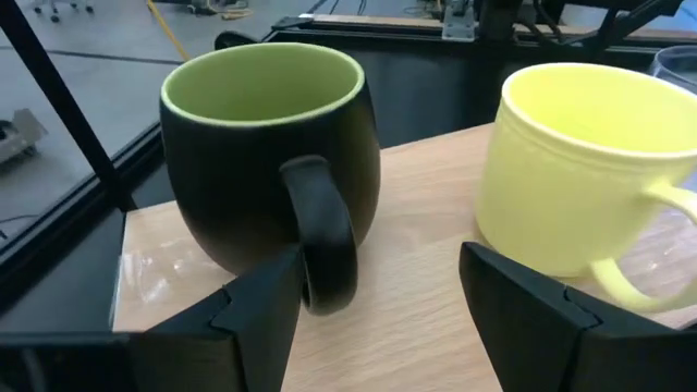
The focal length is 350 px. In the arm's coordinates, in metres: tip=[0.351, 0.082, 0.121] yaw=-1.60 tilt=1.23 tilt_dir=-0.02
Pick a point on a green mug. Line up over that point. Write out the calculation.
Green mug: pixel (267, 152)
Where the gripper would land: (377, 380)
Gap right in the picture ~ -0.040 m
Gap up in the picture ~ 0.036 m
Picture right, in the arm's axes = (cos(yaw), sin(yaw)) = (cos(-1.60), sin(-1.60)) = (-0.029, -1.000)
Picture up, in the arm's axes = (-sin(yaw), cos(yaw)) = (1.000, -0.029)
Move = gap right * picture right + gap up * picture up = -0.040 * (-0.029, -1.000) + 0.036 * (1.000, -0.029) = (0.037, 0.039) m
New position = tip + move = (0.351, 0.082) + (0.037, 0.039) = (0.388, 0.121) m
Length of the move = sqrt(0.037**2 + 0.039**2) = 0.054 m
Lined up before the move (within 0.02 m)? 0.054 >= 0.02, so no
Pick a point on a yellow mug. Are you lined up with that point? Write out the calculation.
Yellow mug: pixel (584, 163)
Where the gripper would land: (377, 380)
Gap right in the picture ~ 0.086 m
Gap up in the picture ~ 0.048 m
Picture right, in the arm's axes = (cos(yaw), sin(yaw)) = (cos(-1.60), sin(-1.60)) = (-0.029, -1.000)
Picture up, in the arm's axes = (-sin(yaw), cos(yaw)) = (1.000, -0.029)
Move = gap right * picture right + gap up * picture up = 0.086 * (-0.029, -1.000) + 0.048 * (1.000, -0.029) = (0.046, -0.087) m
New position = tip + move = (0.351, 0.082) + (0.046, -0.087) = (0.397, -0.005) m
Length of the move = sqrt(0.046**2 + (-0.087)**2) = 0.098 m
Lined up (within 0.02 m)? 0.098 >= 0.02, so no
